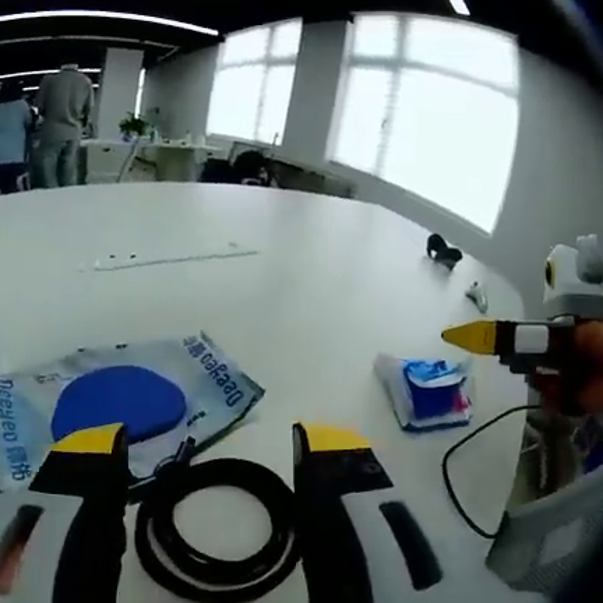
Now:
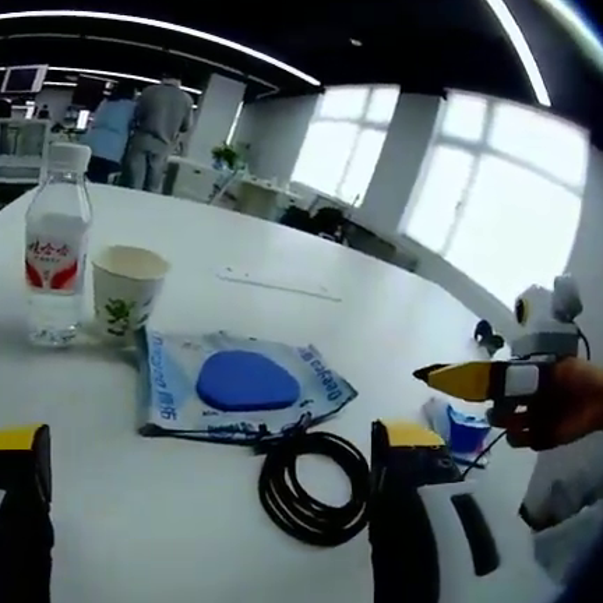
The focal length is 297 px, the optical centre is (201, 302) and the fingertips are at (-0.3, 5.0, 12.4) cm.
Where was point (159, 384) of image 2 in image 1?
[9, 438]
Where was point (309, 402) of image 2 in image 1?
[198, 417]
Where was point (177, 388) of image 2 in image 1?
[31, 438]
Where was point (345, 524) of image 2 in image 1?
[263, 572]
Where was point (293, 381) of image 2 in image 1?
[177, 392]
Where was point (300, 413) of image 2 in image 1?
[181, 441]
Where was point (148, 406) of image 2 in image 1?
out of view
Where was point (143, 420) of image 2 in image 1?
out of view
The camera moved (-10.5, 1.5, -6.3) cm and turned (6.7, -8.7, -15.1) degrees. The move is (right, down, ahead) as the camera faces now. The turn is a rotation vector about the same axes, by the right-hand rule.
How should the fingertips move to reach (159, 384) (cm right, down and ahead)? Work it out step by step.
In image 1: (9, 438)
Lens distortion: too large to triangulate
Depth by eye: about 24.4 cm
Right of the camera: about -3.5 cm
Down from the camera: about 6.9 cm
Offset = (right, down, depth) - fingertips = (-3.5, 6.9, 24.4) - (-0.3, 5.0, 12.4) = (-3.2, 1.9, 12.0) cm
Between the fingers? no
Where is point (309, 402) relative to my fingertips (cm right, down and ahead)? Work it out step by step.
In image 1: (198, 417)
Lens distortion: too large to triangulate
Depth by eye: about 27.3 cm
Right of the camera: about 10.9 cm
Down from the camera: about 10.0 cm
Offset = (right, down, depth) - fingertips = (10.9, 10.0, 27.3) - (-0.3, 5.0, 12.4) = (11.2, 5.0, 14.9) cm
Between the fingers? no
